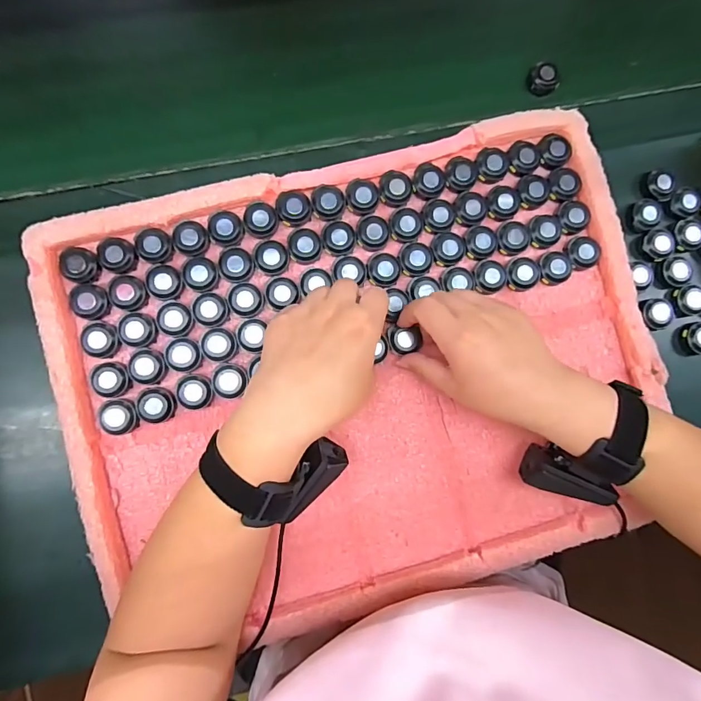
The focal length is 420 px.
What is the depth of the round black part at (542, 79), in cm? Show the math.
Opposite edges: (542, 61), (542, 97)
Real size ≈ 3.5 cm
Apparent size = 97 - 61 = 36 px
Distance from the camera = focal length * real size / apparent size = 420 * 3.5 / 36 = 40.8 cm
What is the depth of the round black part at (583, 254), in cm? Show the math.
Opposite edges: (565, 250), (600, 250)
Real size ≈ 3.2 cm
Apparent size = 600 - 565 = 35 px
Distance from the camera = focal length * real size / apparent size = 420 * 3.2 / 35 = 38.4 cm
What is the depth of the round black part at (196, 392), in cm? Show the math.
Opposite edges: (176, 393), (212, 393)
Real size ≈ 3.0 cm
Apparent size = 212 - 176 = 36 px
Distance from the camera = focal length * real size / apparent size = 420 * 3.0 / 36 = 35.0 cm
